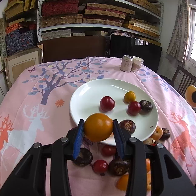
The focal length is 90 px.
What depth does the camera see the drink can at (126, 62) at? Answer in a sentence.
The estimated depth of the drink can at (126, 62) from the camera is 47 cm.

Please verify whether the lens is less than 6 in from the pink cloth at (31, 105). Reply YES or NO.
NO

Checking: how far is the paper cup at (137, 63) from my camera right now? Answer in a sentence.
The camera sees the paper cup at (137, 63) at a depth of 47 cm.

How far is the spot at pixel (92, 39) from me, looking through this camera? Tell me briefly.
The depth of the spot at pixel (92, 39) is 101 cm.

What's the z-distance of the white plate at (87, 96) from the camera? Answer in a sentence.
The distance from the camera to the white plate at (87, 96) is 29 cm.

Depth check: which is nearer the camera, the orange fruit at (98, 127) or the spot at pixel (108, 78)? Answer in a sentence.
Comparing the orange fruit at (98, 127) with the spot at pixel (108, 78), the nearer to the camera is the orange fruit at (98, 127).

